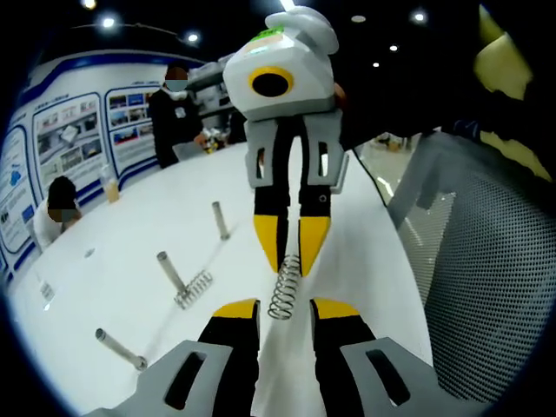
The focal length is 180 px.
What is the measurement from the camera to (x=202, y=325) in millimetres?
140

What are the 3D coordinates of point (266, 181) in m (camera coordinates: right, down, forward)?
(-0.012, -0.025, 0.140)

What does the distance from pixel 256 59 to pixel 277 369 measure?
0.208 meters

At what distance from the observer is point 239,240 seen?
0.856 ft

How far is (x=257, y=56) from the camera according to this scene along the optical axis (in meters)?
0.077

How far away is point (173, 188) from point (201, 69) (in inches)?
97.66

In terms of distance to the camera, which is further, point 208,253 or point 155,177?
point 155,177

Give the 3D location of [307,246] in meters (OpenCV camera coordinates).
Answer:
(0.018, 0.023, 0.129)

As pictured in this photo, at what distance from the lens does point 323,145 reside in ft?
0.422

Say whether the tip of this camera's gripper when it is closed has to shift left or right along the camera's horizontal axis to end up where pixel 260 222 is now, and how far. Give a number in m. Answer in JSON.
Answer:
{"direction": "left", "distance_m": 0.020}

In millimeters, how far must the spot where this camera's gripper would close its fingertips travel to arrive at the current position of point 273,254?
37

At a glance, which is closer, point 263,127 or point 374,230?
point 263,127

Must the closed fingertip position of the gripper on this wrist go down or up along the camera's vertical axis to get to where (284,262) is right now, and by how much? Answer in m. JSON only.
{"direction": "up", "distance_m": 0.019}

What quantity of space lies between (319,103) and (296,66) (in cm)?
3.7

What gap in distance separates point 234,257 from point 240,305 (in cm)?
13.9

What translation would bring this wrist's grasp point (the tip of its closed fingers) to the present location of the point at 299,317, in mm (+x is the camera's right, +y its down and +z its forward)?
(12, 34, 30)

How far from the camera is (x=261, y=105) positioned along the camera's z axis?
0.385ft

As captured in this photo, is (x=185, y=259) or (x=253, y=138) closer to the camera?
(x=253, y=138)

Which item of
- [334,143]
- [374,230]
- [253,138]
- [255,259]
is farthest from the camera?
[374,230]

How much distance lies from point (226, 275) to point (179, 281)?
56 millimetres

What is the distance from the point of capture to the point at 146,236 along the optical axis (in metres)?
0.289

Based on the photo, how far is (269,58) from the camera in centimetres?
7.7

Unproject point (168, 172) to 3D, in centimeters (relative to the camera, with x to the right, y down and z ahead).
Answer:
(-63.7, -22.9, 87.3)

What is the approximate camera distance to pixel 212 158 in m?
0.993

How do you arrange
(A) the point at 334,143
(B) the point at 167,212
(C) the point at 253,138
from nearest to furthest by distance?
1. (A) the point at 334,143
2. (C) the point at 253,138
3. (B) the point at 167,212

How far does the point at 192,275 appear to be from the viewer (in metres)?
0.200

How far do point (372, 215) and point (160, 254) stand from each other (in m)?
0.303
